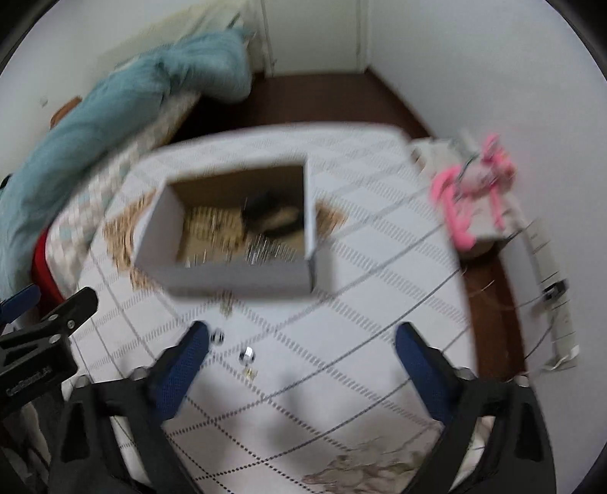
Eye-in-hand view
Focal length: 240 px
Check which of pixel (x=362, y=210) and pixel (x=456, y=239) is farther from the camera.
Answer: pixel (x=456, y=239)
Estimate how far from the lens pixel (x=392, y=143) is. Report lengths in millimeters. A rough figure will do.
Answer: 366mm
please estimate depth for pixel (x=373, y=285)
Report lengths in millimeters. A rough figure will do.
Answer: 238mm
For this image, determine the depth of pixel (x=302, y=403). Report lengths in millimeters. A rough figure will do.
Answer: 182mm
